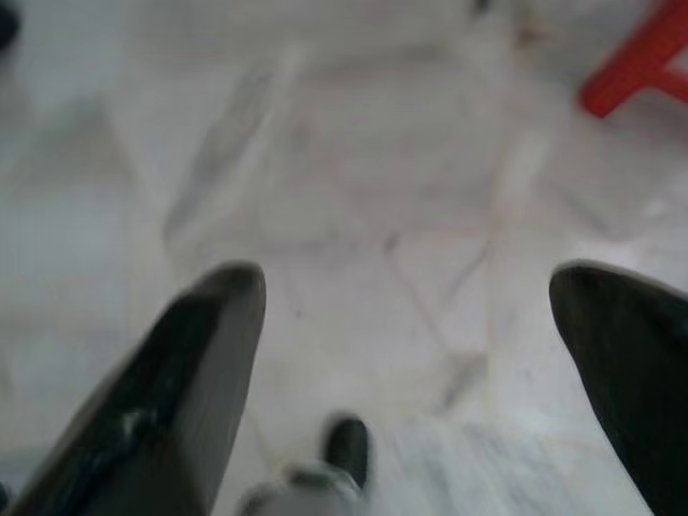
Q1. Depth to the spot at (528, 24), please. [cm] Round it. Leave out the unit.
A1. 88

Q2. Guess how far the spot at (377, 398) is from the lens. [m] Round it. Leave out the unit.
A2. 0.66

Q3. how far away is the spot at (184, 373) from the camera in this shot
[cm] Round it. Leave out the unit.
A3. 6

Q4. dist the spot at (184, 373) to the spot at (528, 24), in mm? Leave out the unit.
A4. 1029

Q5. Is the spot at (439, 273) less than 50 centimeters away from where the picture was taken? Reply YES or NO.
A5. NO

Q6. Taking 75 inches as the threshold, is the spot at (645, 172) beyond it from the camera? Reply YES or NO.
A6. NO

